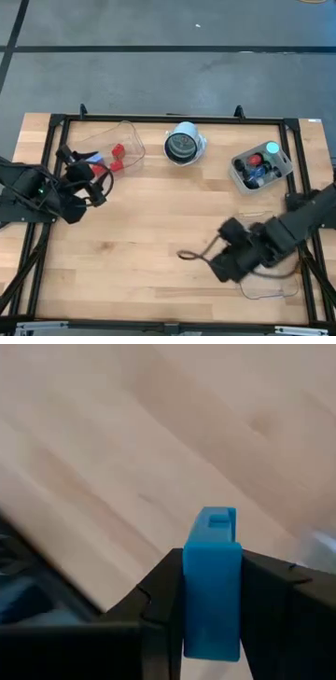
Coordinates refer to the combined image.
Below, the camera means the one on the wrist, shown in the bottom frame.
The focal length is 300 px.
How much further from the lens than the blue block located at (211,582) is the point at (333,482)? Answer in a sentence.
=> It's 6.3 in farther away.
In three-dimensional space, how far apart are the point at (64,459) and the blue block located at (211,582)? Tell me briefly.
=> Straight line: 10.6 in.
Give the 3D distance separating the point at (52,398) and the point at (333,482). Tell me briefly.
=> Around 10.8 in.
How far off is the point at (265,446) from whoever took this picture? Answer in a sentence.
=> The depth is 10.0 in.
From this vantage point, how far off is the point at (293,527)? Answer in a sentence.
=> It's about 10.1 in away.
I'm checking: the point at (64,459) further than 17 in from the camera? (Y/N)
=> N
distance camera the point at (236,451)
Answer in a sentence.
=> The camera is 10.3 in from the point at (236,451).
